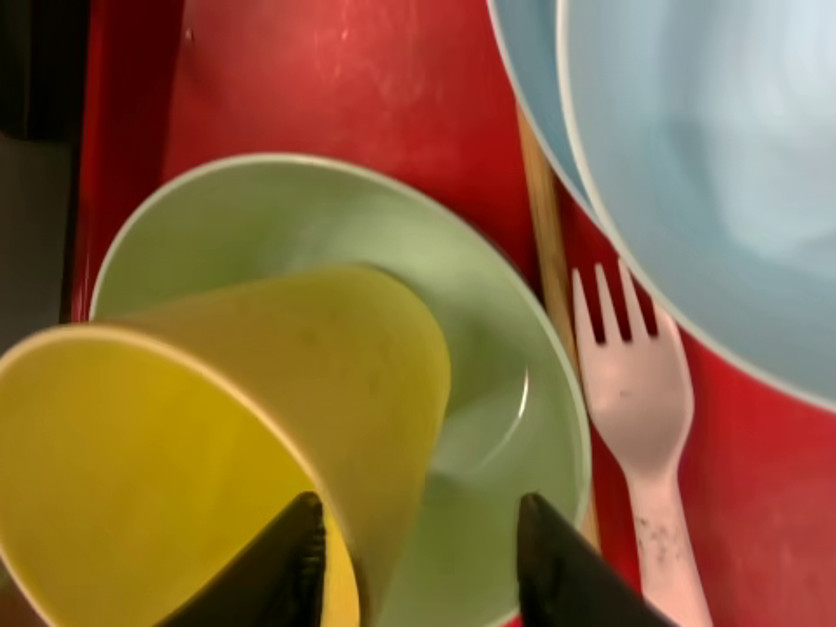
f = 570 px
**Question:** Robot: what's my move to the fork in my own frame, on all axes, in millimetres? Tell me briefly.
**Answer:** Roughly 53 mm right, 1 mm up and 49 mm forward.

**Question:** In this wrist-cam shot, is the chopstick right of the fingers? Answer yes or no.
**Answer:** Yes

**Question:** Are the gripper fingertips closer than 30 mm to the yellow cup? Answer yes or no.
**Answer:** No

